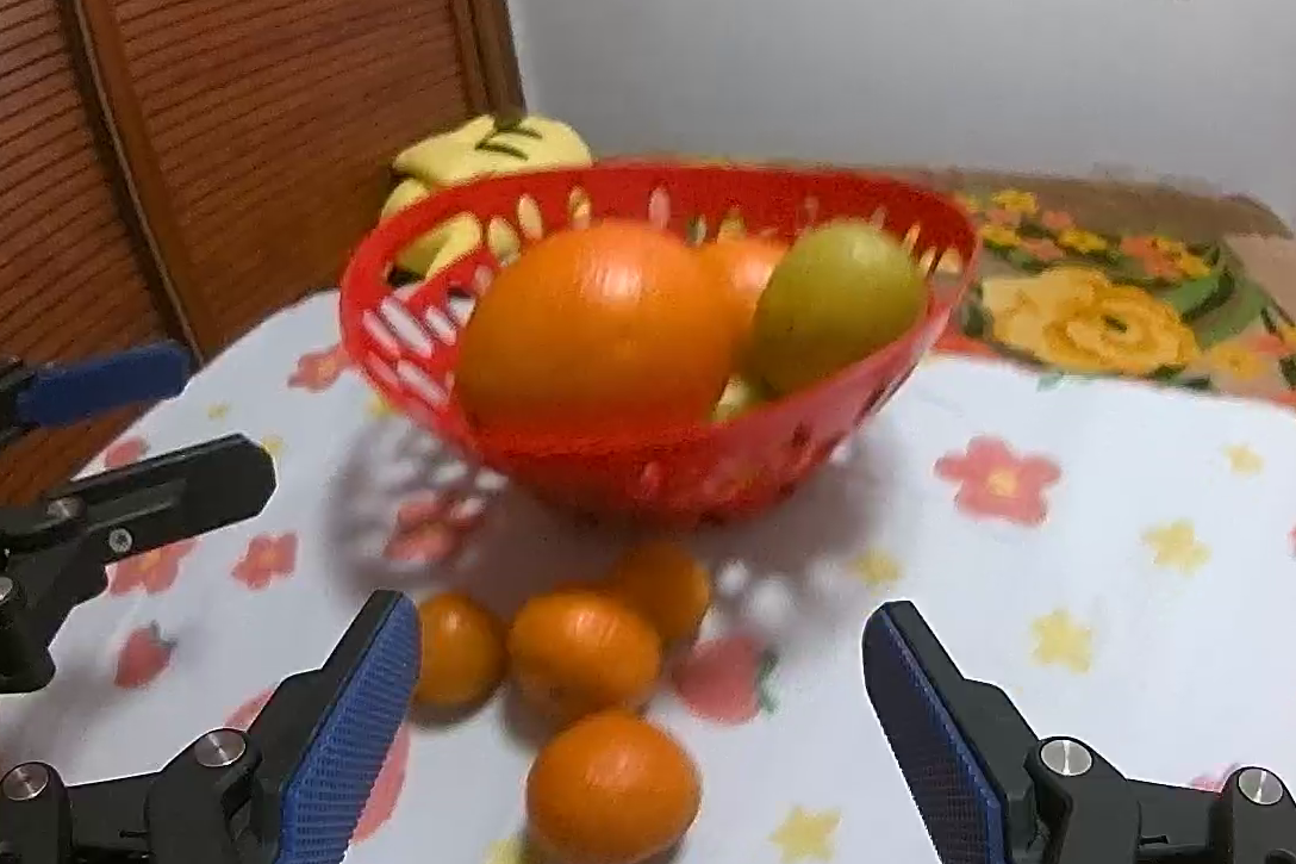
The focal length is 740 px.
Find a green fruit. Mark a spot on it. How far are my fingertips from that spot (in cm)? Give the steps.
Where the fingertips would meet: pixel (647, 610), depth ≈ 12.9 cm
Green fruit: pixel (842, 293), depth ≈ 22.5 cm
Forward = object depth - fingertip depth = 22.5 - 12.9 = 9.6 cm
Right of the fingertips ≈ 6.2 cm
Down from the fingertips ≈ -7.3 cm
Total distance = √(forward² + right² + down²) = √(9.6² + 6.2² + (-7.3)²) = 13.6 cm
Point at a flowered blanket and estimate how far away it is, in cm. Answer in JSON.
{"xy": [1233, 315], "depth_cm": 80.1}
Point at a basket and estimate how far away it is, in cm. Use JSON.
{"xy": [710, 471], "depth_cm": 20.5}
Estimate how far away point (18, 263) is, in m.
0.579
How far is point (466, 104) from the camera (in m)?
1.220
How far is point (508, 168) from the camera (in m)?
1.066
